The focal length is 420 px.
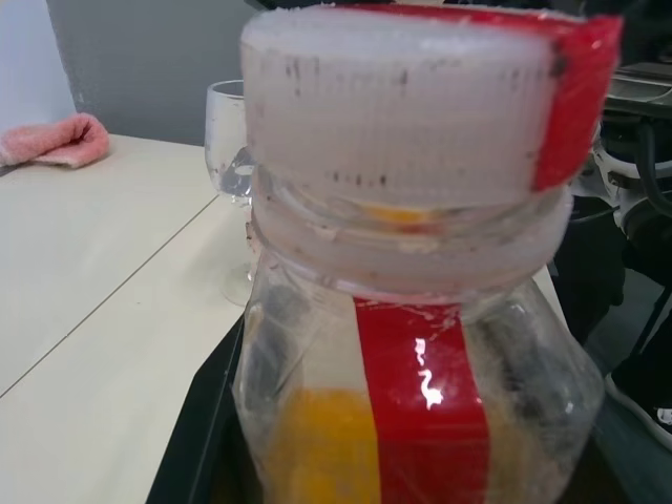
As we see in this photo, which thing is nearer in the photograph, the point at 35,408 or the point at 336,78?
the point at 336,78

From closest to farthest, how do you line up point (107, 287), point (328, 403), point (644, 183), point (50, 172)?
point (328, 403), point (644, 183), point (107, 287), point (50, 172)

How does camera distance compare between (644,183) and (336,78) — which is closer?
(336,78)

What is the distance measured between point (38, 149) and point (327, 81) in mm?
651

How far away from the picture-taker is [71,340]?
313 millimetres

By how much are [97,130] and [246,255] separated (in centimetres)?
36.3

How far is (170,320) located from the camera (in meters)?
0.337

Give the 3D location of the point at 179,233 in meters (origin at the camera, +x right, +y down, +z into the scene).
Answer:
(-0.170, -0.022, 0.450)

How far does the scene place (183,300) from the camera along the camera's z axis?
0.359m

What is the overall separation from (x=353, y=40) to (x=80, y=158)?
24.75 inches

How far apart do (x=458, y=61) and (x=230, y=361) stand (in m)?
0.060

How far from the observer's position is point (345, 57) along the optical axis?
7.1 centimetres

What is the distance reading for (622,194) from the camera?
0.839 feet

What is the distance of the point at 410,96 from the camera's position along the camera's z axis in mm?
63

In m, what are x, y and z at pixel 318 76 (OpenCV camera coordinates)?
(-0.003, -0.031, 0.072)

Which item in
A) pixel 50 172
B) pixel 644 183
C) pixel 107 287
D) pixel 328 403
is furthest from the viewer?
pixel 50 172

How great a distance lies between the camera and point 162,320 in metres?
0.336

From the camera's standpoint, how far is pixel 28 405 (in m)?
0.266

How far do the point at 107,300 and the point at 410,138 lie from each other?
359 millimetres

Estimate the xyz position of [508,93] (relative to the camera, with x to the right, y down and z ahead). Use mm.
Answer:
(28, -25, 65)

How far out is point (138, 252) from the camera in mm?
416

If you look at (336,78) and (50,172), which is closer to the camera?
(336,78)
